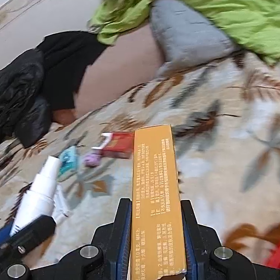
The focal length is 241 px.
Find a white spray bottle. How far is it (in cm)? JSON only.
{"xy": [39, 196], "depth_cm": 17.9}
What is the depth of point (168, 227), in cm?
9.7
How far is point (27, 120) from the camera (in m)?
0.777
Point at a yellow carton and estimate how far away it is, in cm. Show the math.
Position in the image: (157, 206)
Endpoints: (131, 215), (181, 215)
Span in the image = 181 - 131 = 50 px
Actual span ~ 2.2 cm
Distance from the camera = focal length * actual span / span in the image = 241 * 2.2 / 50 = 10.6 cm
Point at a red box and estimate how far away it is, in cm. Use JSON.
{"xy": [119, 145], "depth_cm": 49.0}
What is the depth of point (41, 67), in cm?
81.3
